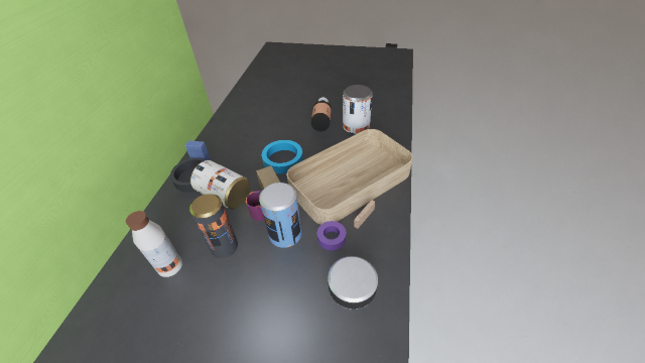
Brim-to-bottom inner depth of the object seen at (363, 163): 0.047 meters
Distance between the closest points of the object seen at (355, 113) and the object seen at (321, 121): 0.034 meters
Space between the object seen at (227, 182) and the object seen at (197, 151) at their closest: 0.064 meters
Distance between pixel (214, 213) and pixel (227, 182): 0.141 meters
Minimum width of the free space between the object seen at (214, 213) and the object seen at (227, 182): 0.053 meters
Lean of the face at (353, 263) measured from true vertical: 90°
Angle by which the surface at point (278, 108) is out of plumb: 90°
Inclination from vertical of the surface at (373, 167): 90°
